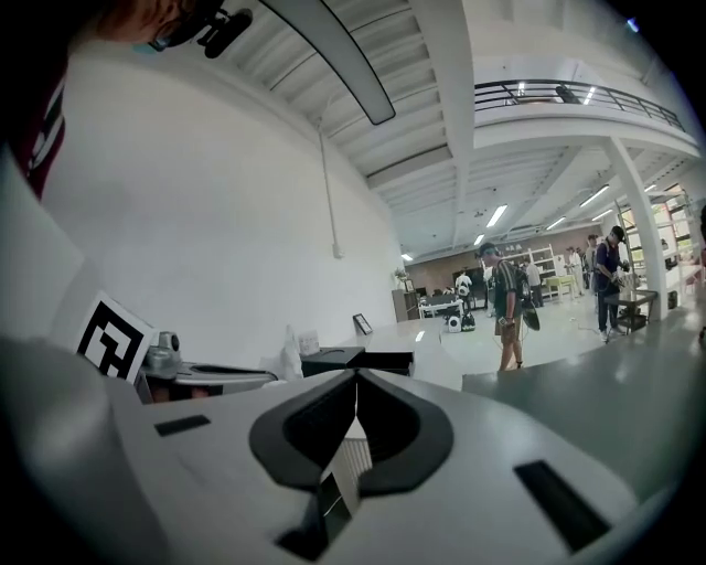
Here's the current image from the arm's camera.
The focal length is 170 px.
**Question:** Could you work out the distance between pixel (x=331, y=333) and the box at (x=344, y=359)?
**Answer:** 0.429 m

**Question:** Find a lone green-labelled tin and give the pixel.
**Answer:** I can't tell, because I don't see any lone green-labelled tin.

